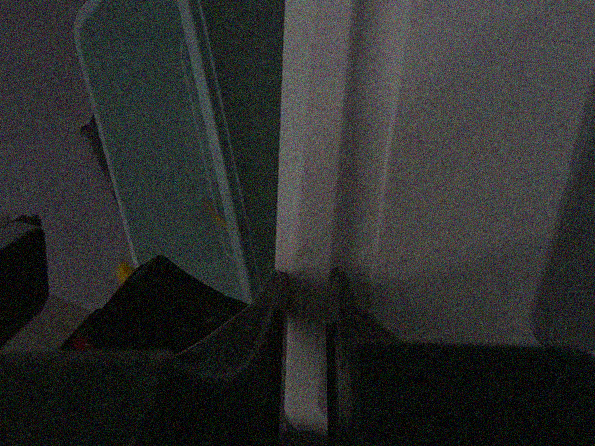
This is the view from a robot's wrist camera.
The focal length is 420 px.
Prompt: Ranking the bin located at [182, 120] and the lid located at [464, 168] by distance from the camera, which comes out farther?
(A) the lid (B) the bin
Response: (B) the bin

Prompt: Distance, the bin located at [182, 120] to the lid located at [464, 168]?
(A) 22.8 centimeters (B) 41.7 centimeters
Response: (B) 41.7 centimeters

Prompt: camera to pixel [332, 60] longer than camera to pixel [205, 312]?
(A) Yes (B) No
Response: (B) No

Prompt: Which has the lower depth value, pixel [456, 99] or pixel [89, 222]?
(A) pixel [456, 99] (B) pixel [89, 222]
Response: (A) pixel [456, 99]

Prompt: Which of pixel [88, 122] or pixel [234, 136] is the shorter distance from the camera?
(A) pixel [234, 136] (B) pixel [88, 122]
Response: (A) pixel [234, 136]

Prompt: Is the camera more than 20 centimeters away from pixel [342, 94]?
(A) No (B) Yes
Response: (A) No

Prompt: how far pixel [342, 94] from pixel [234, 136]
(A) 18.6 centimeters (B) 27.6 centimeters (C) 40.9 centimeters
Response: (A) 18.6 centimeters

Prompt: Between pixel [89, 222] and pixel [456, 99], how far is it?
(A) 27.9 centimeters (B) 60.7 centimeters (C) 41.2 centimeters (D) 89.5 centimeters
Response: (D) 89.5 centimeters

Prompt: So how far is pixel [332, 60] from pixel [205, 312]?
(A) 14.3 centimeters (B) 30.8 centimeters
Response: (A) 14.3 centimeters

